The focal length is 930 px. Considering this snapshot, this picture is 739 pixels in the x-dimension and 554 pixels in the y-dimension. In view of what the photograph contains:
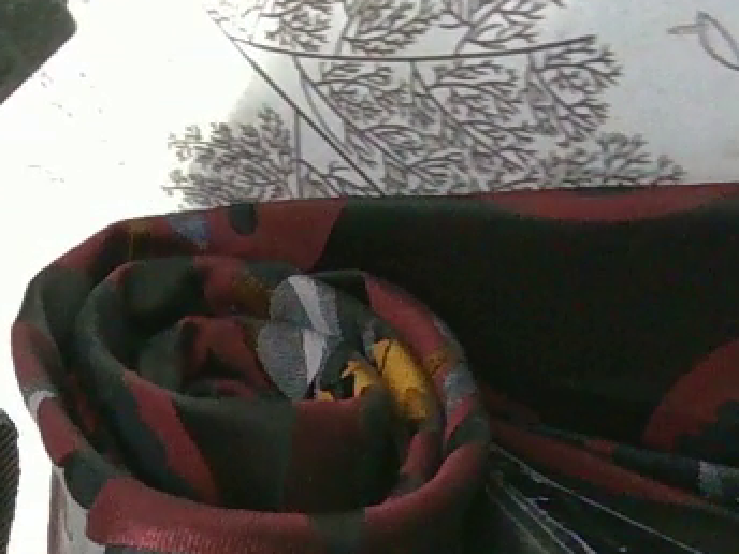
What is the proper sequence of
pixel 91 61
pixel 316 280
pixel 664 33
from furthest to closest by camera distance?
pixel 91 61 > pixel 316 280 > pixel 664 33

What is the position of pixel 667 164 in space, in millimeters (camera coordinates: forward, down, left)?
(122, -14, -36)

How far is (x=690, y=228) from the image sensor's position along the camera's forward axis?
0.393 feet

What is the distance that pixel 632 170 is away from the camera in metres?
0.12

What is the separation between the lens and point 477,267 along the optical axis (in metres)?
0.13

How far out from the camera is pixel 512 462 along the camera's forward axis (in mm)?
118

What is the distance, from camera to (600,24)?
11.9cm

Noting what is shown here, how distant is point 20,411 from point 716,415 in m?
0.16

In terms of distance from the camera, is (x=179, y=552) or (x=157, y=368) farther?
(x=157, y=368)

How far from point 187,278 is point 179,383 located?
0.02 metres

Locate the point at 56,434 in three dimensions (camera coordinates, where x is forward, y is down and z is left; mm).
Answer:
(101, 18, 35)

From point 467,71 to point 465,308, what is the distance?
3.3 centimetres

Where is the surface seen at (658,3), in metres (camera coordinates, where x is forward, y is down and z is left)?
(0.115, -0.032, -0.033)

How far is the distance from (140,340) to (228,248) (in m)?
0.02

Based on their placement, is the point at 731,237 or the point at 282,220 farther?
the point at 282,220

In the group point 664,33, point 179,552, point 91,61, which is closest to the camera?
point 179,552

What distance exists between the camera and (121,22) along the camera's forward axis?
15.3 cm

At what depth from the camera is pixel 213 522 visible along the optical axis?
9.1 centimetres

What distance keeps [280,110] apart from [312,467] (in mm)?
61

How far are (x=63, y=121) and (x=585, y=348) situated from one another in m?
0.10

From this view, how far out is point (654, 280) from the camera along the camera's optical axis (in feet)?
0.41

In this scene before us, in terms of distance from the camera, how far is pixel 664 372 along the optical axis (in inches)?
5.00

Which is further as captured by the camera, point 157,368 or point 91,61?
point 91,61
